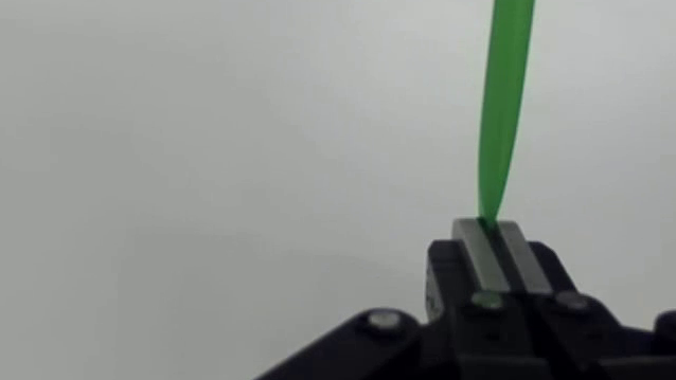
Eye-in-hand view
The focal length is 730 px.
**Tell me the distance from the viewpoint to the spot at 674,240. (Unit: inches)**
Looks like 21.5 inches.

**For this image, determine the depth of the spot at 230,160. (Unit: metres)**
Looks like 0.376 metres.

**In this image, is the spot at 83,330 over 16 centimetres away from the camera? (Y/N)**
Y

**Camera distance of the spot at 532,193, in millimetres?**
It's roughly 485 millimetres from the lens.

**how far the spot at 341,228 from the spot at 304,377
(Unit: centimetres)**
Approximately 29.7 centimetres.

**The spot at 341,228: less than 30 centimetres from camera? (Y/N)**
N

